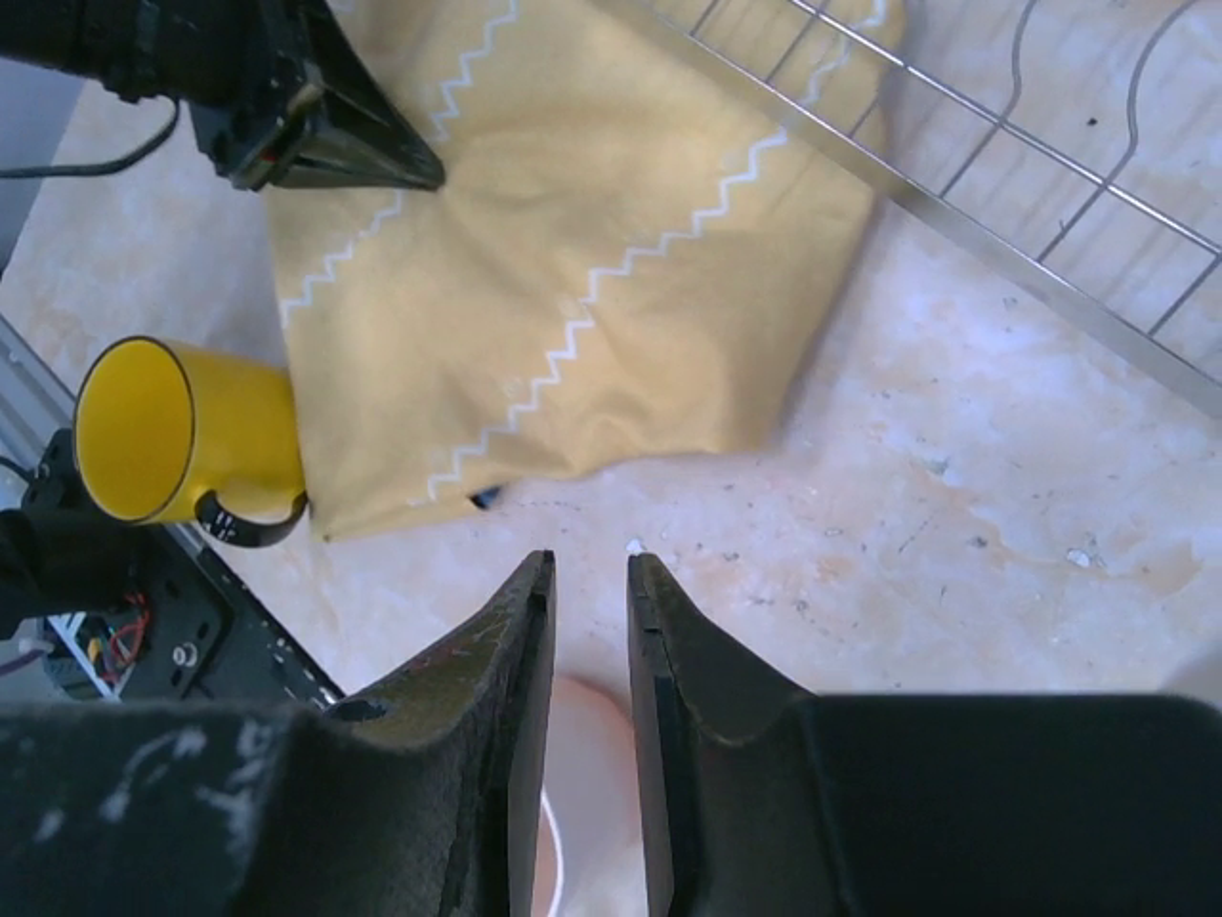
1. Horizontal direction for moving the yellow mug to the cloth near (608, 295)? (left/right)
right
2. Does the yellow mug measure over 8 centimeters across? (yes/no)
yes
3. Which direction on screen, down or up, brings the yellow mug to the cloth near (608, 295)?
up
